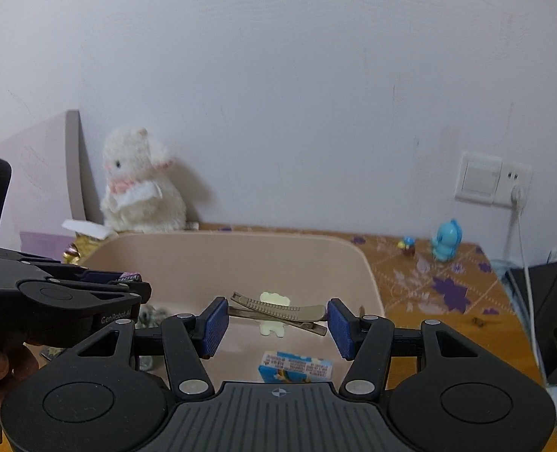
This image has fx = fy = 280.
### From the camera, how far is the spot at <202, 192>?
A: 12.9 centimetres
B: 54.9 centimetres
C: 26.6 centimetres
B

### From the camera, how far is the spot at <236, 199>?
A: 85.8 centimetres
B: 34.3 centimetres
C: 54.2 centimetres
C

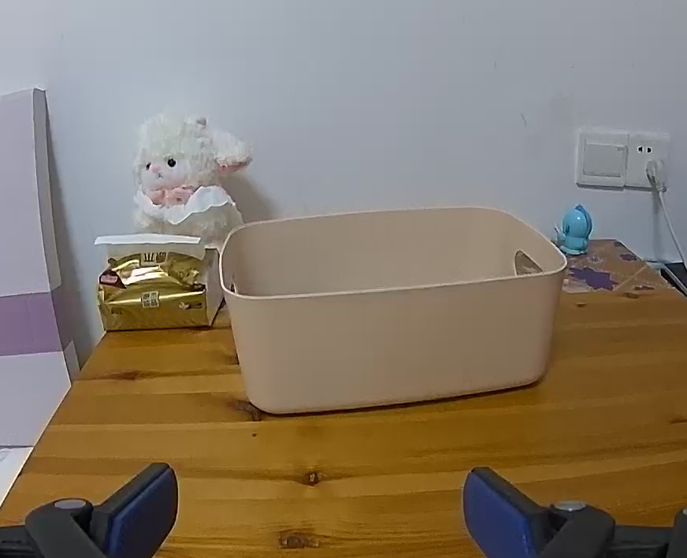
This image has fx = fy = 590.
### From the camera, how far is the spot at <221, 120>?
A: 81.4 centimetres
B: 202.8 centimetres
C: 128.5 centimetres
A

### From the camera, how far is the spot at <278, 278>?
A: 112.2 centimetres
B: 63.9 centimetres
B

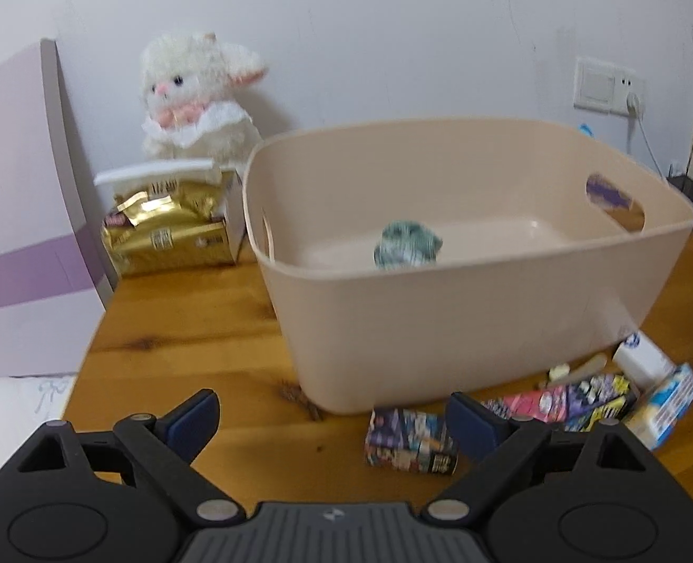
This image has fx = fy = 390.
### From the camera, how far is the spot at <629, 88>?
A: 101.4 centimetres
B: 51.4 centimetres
B

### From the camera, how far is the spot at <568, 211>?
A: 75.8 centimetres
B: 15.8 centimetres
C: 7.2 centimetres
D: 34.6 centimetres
D

